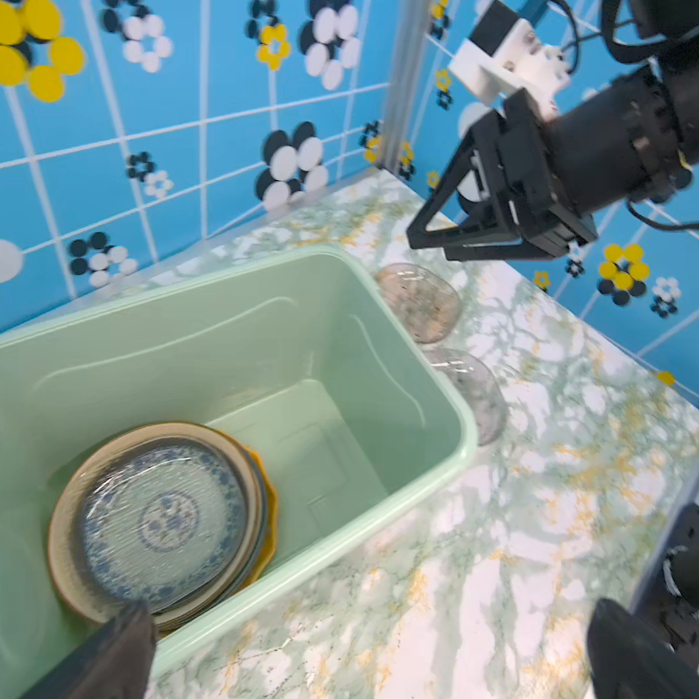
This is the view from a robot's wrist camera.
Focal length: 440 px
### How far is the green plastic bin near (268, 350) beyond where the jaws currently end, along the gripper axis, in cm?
39.1

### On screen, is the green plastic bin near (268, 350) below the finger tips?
no

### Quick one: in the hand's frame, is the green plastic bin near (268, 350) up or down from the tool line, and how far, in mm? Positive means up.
-115

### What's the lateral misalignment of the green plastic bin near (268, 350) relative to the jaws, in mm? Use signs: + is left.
104

